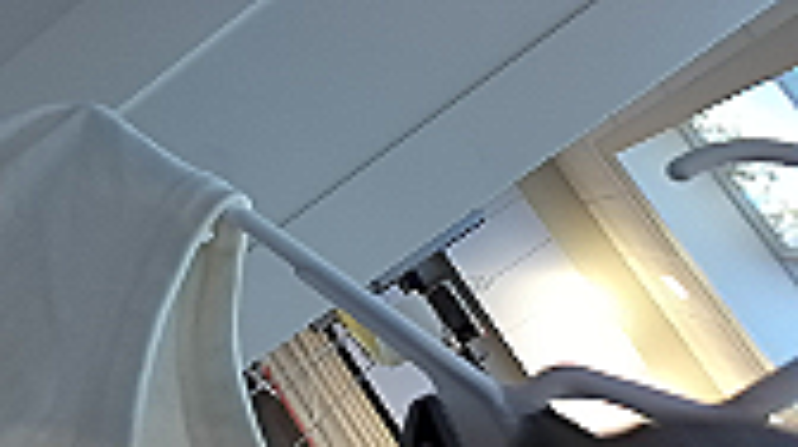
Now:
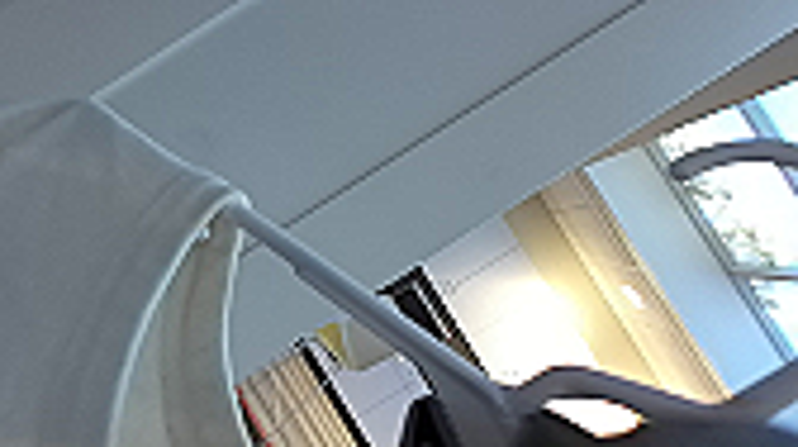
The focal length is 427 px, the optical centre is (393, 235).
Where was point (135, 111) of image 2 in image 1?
[159, 119]
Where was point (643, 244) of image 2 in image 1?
[683, 233]
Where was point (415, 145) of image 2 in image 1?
[410, 134]
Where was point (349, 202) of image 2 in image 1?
[351, 191]
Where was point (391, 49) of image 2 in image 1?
[382, 48]
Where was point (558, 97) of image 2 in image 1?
[543, 81]
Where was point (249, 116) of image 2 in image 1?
[257, 117]
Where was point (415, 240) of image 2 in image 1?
[415, 224]
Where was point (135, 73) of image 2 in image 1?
[158, 85]
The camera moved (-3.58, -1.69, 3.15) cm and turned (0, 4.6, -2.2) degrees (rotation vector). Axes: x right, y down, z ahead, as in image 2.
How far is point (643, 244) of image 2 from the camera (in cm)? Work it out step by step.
In image 1: (683, 233)
Lens distortion: small
Without the rotation = (683, 233) rotated by (0, -4.6, 2.2) degrees = (635, 243)
Parallax in x = 635 - 643 = -8 px, too small to triangulate
Depth ≈ 317.8 cm
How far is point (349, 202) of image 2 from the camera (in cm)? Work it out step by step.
In image 1: (351, 191)
Lens distortion: small
Without the rotation = (351, 191) rotated by (0, -4.6, 2.2) degrees = (318, 188)
Parallax in x = 318 - 349 = -31 px
Pixels from centre = 318 - 393 = -75 px
Depth = (focal length * move right - pixels from centre * move ahead) / parallax = (427 * (-3.58) - (-75) * 3.15) / (-31) = (-1528.66 - (-236.25)) / (-31) = -1292.41 / (-31) = 41.7 cm
